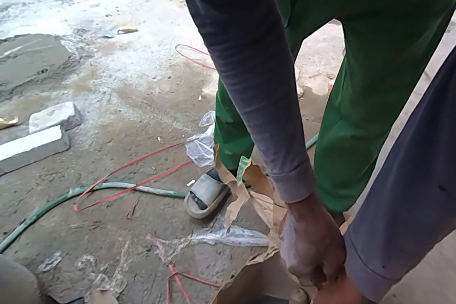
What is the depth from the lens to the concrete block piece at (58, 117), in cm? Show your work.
Opposite edges: (28, 128), (79, 112)
Actual size parallel to the image plane ~ 26.0 cm
Size in pixels = sqrt((79 - 28)**2 + (128 - 112)**2) = 53 px
Focal length ~ 260 px
Depth = focal length * actual size / size in pixels = 260 * 26.0 / 53 = 127.5 cm
